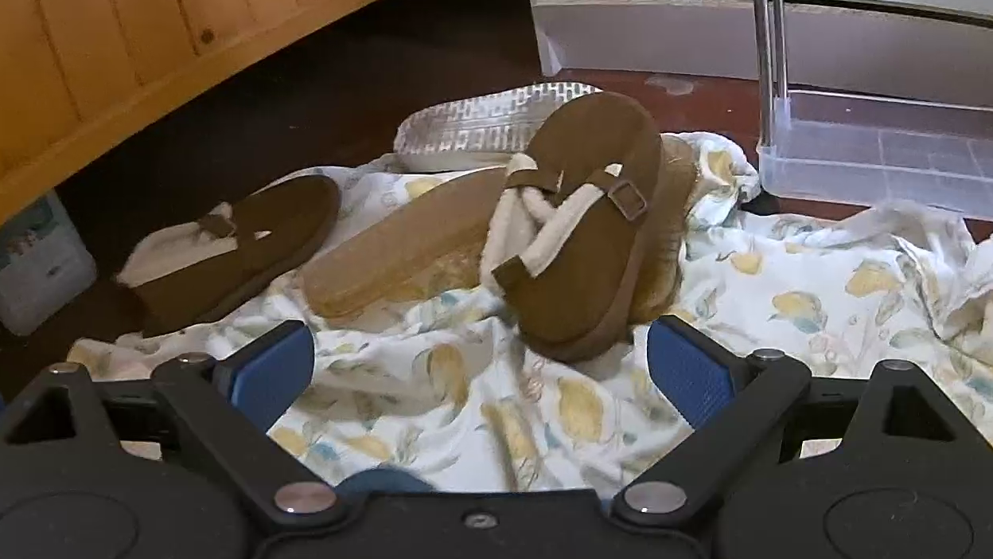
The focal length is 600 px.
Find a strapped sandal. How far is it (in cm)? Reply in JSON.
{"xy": [568, 240], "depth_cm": 37.4}
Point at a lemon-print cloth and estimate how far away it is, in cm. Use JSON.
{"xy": [427, 384], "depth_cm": 36.1}
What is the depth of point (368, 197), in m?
0.580
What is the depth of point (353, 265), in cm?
46.3
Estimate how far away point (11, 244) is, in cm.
48.3
